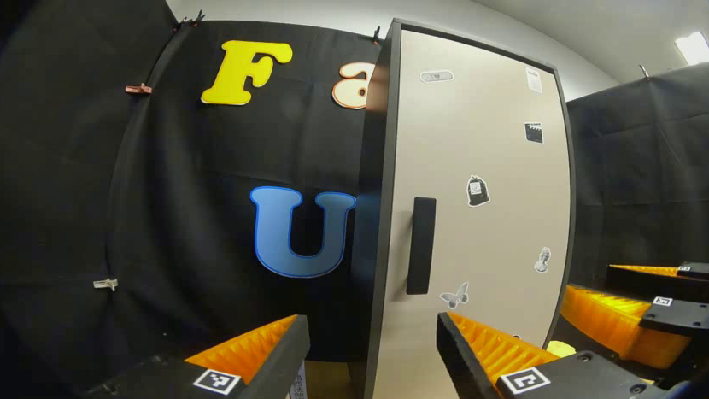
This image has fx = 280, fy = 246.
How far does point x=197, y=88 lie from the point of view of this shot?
The depth of point x=197, y=88 is 73.9 cm.
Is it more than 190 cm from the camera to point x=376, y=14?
No.
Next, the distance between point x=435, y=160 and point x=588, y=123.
The 3D distance between point x=435, y=160 and point x=588, y=123 comes to 126.8 cm.
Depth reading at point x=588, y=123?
The camera sees point x=588, y=123 at a depth of 95.6 cm.
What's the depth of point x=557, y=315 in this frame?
The scene depth at point x=557, y=315 is 38.2 cm.
